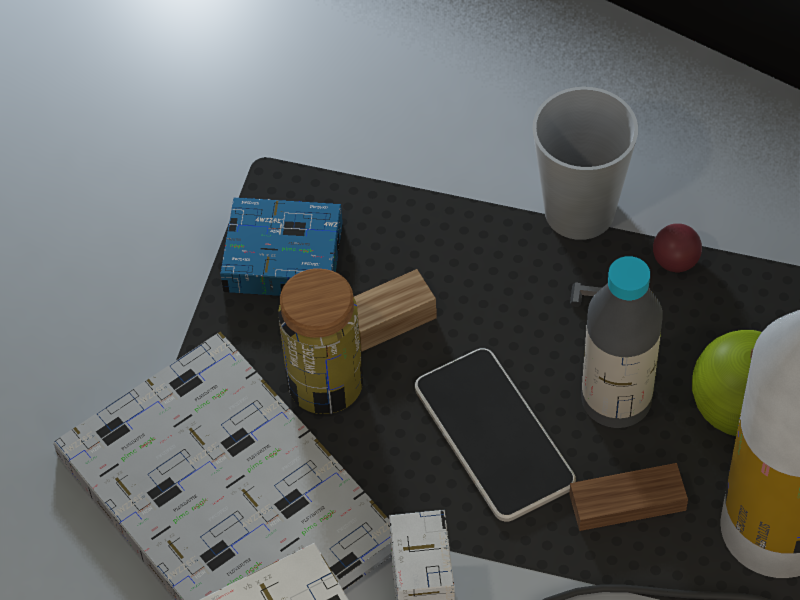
### How far does the box seen at (278, 243) lie from the point of view of this shot? Give it in centimetres. Leave out the unit.
184

### What's the camera depth reading for the book seen at (220, 478)? Give it in centimetres. Leave out the unit.
173

### Quick one: depth of the block seen at (394, 309)? Give it in centimetres. Leave out the unit.
180

### What depth would a depth sensor at the camera report for the surface at (638, 373)? Give it in centimetres. Leave out the unit.
171

### Measure the bottle seen at (621, 346) to the block seen at (394, 309), straight line. Give it in centimetres. Leave out the unit.
21

### how far away is the bottle seen at (621, 346) from the camera in this shot
Give it in centimetres. Leave out the unit.
167

### Give me the depth of the surface at (746, 469). Give it in centimetres. Leave out the unit.
161

